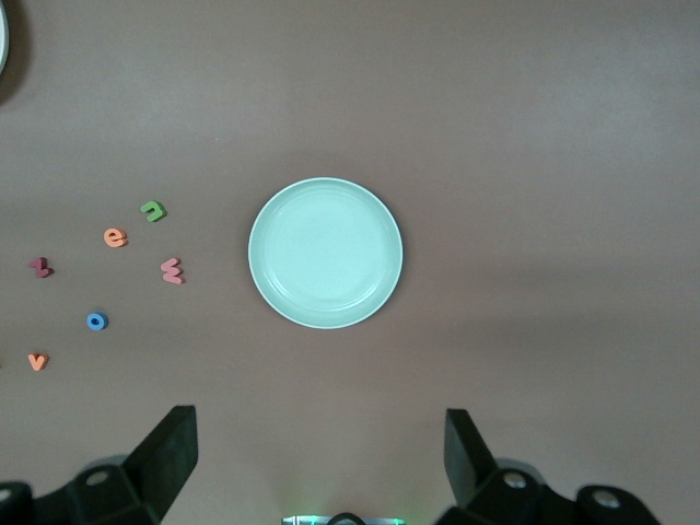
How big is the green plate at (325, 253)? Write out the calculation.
True size ≈ 19.9 cm
Edges: (248, 253), (403, 253)
Size in the image = 403 - 248 = 155 px
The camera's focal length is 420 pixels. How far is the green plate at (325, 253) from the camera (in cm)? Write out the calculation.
Depth = focal length × true size / size in the image = 420 × 19.9 / 155 = 53.9 cm
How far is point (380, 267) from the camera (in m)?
0.562
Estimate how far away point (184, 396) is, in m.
0.621
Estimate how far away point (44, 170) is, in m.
0.555
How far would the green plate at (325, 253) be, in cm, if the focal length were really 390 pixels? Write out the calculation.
Depth = focal length × true size / size in the image = 390 × 19.9 / 155 = 50.1 cm
